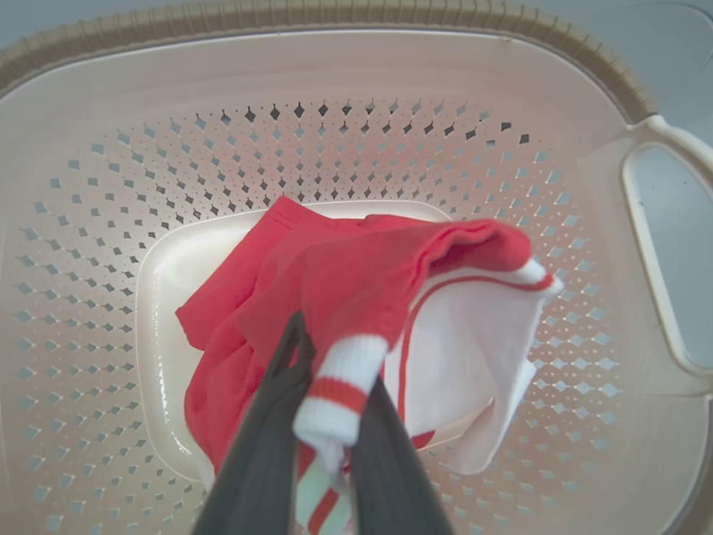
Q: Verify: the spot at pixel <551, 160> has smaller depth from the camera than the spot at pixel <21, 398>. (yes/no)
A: No
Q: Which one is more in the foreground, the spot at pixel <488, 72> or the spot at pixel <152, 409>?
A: I'd say the spot at pixel <488, 72>.
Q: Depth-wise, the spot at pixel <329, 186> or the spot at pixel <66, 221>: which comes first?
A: The closer one is the spot at pixel <66, 221>.
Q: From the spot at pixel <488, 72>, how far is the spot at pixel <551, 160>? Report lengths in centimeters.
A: Straight line: 5.1 cm.
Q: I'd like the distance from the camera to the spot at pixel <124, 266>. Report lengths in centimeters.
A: Estimated at 21.5 cm.
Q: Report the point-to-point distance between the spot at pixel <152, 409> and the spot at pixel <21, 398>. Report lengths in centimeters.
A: Just about 8.4 cm.
